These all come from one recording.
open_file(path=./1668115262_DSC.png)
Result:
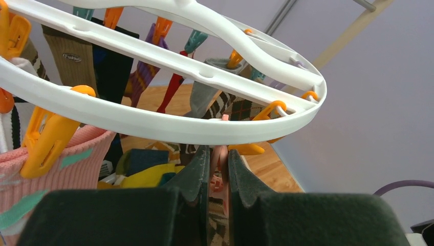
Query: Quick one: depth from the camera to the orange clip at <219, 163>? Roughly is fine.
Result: 13 cm
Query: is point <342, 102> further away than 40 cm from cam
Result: yep
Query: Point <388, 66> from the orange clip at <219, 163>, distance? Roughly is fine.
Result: 73 cm
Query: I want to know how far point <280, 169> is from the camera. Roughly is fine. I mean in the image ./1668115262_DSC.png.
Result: 87 cm
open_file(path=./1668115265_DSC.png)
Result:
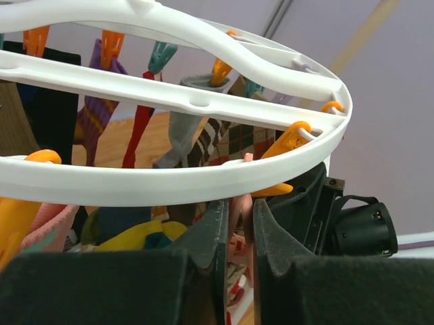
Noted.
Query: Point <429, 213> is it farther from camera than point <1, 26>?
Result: yep
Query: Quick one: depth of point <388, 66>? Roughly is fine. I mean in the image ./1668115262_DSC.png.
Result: 64 cm
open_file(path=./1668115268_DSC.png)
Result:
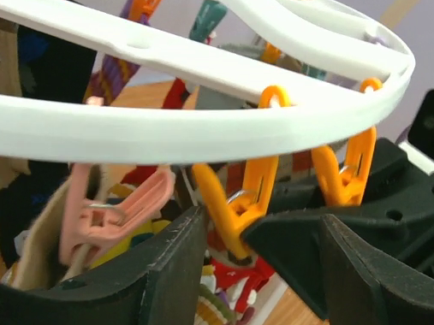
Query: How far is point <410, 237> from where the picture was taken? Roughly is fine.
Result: 18 cm
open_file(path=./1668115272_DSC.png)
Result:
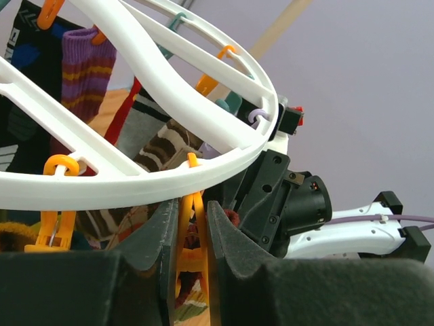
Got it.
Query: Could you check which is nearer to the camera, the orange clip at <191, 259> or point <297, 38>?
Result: the orange clip at <191, 259>
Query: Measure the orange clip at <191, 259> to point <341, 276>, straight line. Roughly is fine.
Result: 11 cm
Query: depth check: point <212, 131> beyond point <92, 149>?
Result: yep
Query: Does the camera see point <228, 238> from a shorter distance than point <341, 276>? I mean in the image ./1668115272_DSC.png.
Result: nope
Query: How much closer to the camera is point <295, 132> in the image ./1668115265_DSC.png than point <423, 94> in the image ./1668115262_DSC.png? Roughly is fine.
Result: 43 cm
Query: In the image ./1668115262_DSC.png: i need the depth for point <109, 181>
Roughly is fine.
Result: 45 cm
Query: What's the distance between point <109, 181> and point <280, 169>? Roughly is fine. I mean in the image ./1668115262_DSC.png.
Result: 63 cm
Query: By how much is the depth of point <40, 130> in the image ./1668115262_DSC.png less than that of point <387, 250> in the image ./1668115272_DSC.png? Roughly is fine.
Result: 30 cm
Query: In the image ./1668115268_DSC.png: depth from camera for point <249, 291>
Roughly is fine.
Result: 53 cm
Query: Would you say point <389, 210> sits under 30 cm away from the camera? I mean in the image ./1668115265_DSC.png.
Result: nope
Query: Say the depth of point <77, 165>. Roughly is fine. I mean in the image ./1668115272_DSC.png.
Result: 12 cm
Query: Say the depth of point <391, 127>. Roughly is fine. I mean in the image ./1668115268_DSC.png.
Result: 80 cm
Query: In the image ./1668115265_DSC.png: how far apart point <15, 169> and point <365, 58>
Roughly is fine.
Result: 81 cm
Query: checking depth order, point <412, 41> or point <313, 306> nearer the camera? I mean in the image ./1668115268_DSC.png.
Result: point <313, 306>
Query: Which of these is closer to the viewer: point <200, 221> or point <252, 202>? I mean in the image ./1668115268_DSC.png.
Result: point <200, 221>
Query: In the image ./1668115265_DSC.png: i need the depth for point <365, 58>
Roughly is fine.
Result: 72 cm
